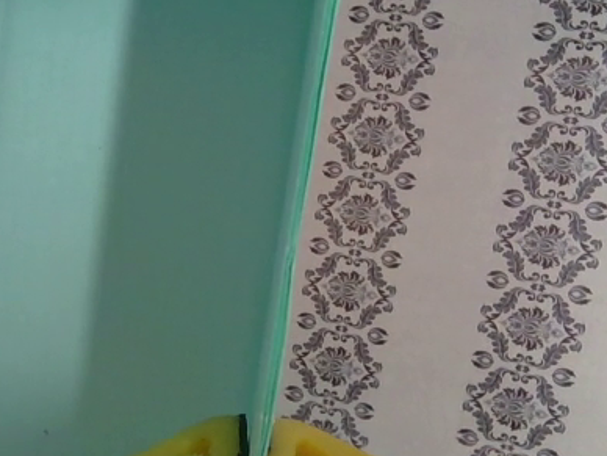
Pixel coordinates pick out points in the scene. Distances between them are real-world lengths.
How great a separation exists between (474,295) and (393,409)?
106mm

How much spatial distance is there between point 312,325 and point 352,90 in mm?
184

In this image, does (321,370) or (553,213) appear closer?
(553,213)

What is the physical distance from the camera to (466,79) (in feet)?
1.51

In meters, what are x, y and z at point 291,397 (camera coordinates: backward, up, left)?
(-0.491, -0.134, 0.010)

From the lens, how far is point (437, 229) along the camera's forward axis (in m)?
0.47

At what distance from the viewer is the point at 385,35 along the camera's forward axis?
0.47 metres

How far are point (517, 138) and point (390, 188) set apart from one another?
0.10 m

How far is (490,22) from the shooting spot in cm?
45.5

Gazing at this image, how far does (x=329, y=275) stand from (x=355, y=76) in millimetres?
154

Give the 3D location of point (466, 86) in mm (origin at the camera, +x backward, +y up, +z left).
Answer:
(-460, 103, -119)

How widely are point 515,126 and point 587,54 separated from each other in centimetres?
6.8

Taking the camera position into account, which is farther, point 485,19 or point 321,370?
point 321,370

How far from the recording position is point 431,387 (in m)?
0.47

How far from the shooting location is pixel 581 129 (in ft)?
1.46

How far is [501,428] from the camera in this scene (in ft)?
1.52

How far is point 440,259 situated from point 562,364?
111 mm

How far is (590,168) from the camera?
446mm

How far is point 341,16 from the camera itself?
0.47m

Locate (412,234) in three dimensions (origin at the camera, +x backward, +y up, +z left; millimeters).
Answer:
(-470, -5, -80)
